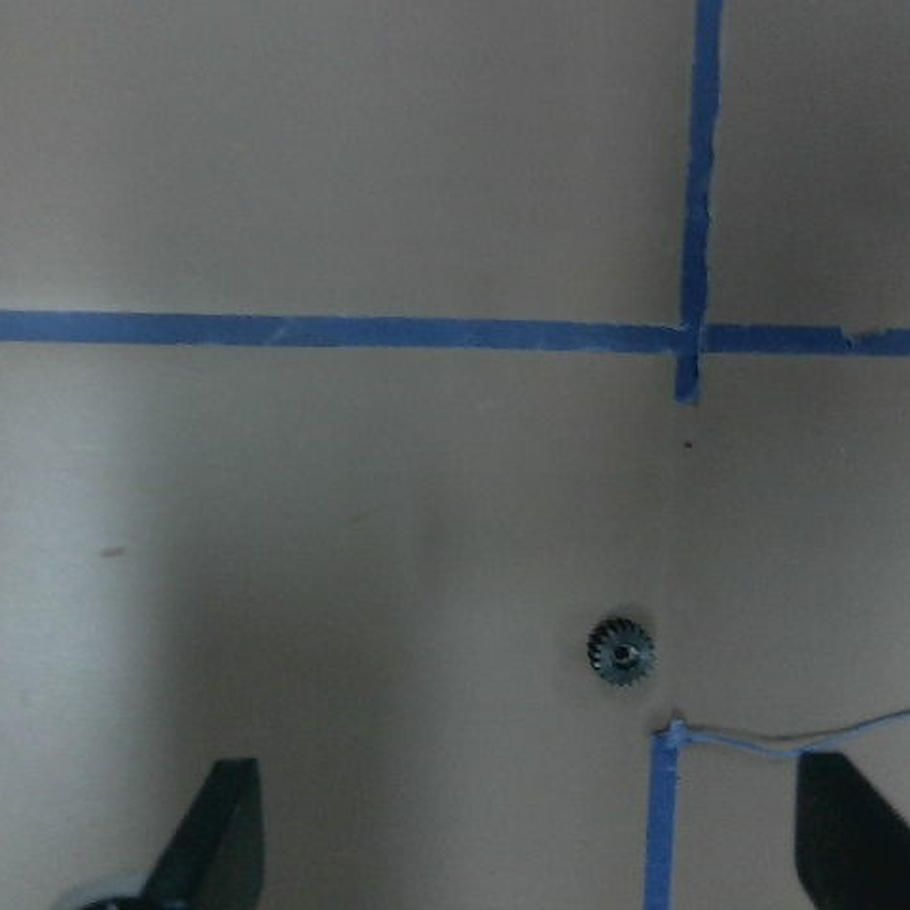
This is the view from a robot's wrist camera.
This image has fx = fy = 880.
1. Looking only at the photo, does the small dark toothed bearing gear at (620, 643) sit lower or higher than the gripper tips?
Higher.
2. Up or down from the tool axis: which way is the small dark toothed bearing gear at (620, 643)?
Down.
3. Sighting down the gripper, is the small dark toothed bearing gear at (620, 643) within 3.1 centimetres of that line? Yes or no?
No.
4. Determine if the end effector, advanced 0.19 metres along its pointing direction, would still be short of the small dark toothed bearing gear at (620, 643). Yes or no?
No.
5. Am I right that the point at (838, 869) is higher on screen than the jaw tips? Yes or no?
No.
